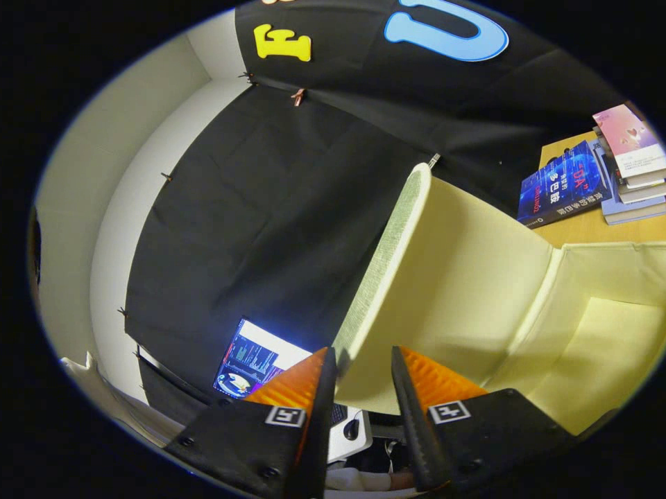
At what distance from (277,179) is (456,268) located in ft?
3.040

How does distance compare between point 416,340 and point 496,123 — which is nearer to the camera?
point 416,340

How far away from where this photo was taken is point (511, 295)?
0.132m

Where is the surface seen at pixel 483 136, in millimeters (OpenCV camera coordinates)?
(525, -487, 595)

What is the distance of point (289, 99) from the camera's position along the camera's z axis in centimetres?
92.1

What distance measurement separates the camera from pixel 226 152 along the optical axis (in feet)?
3.084

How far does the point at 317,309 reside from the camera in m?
0.904

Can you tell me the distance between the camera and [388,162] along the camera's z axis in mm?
876

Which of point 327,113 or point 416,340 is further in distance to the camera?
point 327,113

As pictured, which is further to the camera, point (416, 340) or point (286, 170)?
point (286, 170)

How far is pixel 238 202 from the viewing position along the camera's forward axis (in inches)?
36.69

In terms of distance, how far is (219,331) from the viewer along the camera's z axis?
3.027ft

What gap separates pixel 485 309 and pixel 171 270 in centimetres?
123.9

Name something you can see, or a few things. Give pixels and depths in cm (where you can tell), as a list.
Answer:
- lit screen [253,360]: 75.4 cm
- dark blue book [562,184]
- black cloth wall [274,208]: 92.0 cm
- wooden worktop [606,229]
- mouse [351,429]

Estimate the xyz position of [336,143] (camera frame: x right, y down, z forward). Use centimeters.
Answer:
(-0.1, -53.0, 89.8)

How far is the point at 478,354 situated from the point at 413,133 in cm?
92.0

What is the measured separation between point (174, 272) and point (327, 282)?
78.4 cm

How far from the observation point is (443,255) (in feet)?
0.441
